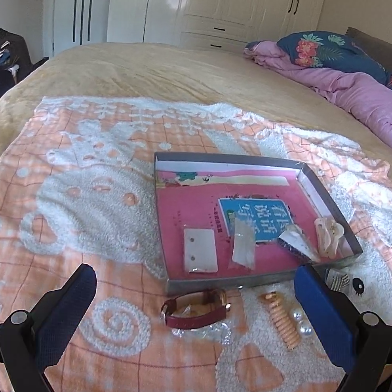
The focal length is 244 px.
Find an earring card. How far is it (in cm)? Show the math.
Position in the image: (200, 249)
Edges: (183, 250), (216, 250)
Apparent size = 216 − 183 = 33 px
Real size ≈ 4.2 cm
Distance from the camera = focal length × real size / apparent size = 244 × 4.2 / 33 = 31.1 cm
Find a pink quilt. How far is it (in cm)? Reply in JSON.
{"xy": [360, 86], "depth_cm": 94.1}
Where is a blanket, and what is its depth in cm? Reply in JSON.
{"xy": [99, 201], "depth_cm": 33.9}
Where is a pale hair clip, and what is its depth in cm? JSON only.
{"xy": [329, 236], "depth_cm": 32.6}
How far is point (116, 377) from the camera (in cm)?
17.9
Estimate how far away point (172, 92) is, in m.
0.713
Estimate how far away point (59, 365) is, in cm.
17.0
